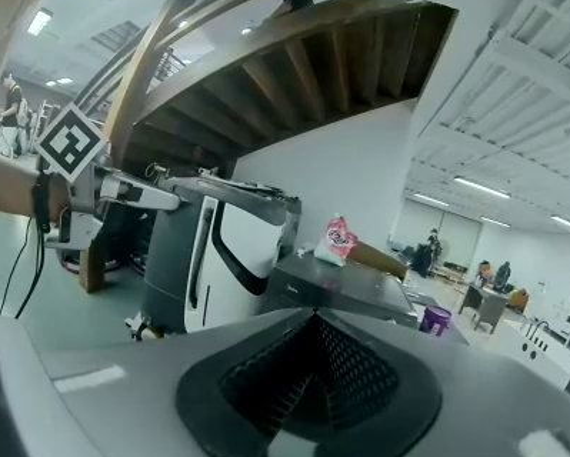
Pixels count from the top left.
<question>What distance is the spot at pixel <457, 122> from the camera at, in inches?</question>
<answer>In this image, the depth of the spot at pixel <457, 122> is roughly 75.1 inches.</answer>
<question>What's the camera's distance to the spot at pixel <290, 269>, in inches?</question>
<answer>The spot at pixel <290, 269> is at a depth of 34.9 inches.</answer>
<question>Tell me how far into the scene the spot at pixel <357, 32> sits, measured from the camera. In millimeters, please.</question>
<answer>The distance between the lens and the spot at pixel <357, 32> is 962 millimeters.</answer>
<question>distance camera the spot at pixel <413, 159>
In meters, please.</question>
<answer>The estimated depth of the spot at pixel <413, 159> from the camera is 3.812 meters.</answer>
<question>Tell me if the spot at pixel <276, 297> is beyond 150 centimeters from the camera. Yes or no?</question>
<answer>no</answer>
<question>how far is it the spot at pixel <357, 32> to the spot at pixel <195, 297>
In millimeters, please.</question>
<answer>distance from the spot at pixel <357, 32> to the spot at pixel <195, 297> is roughly 1789 millimeters</answer>
